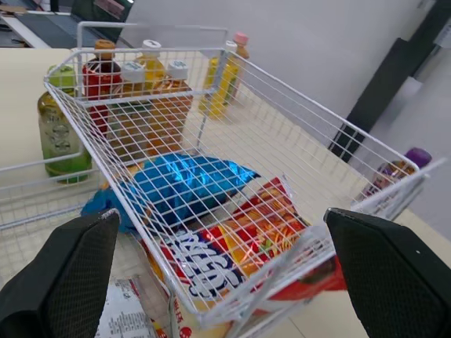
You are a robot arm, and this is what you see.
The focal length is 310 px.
A gripper closing on the white cap at (176,68) needs an opening of about 2.8 centimetres.
Comparing how far the white cap at (176,68) and the green cap at (63,78) are from the camera, the farther is the white cap.
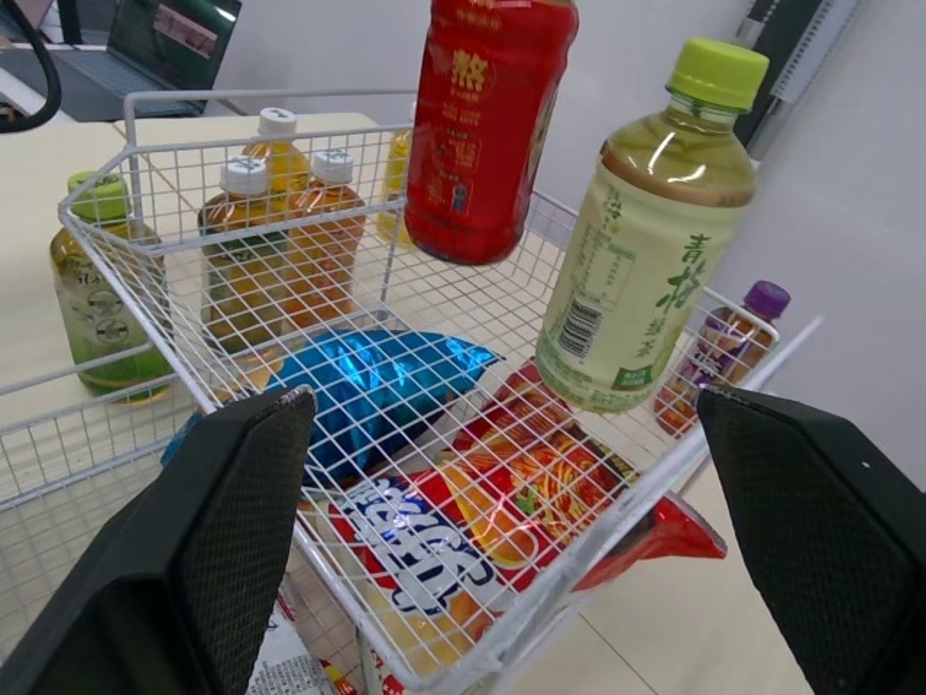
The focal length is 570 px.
A gripper closing on the green cap at (718,73) needs an opening of about 2.8 centimetres.
Comparing how far the white cap at (333,165) and the green cap at (718,73) are from the camera, the farther is the white cap.
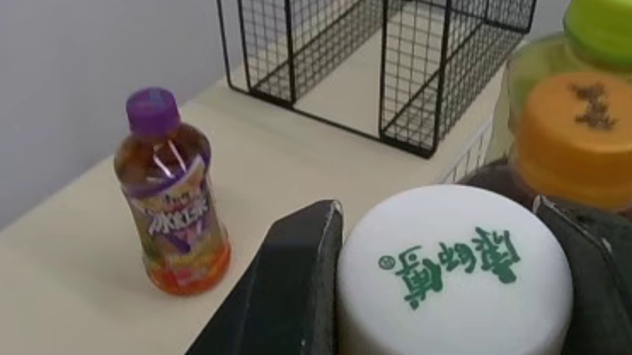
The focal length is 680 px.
A gripper closing on the orange tea bottle at (162,162) needs an opening of about 5.0 centimetres.
Comparing how far the green cap at (627,4) and the orange tea bottle at (162,162) are from the camera, the farther is the orange tea bottle.
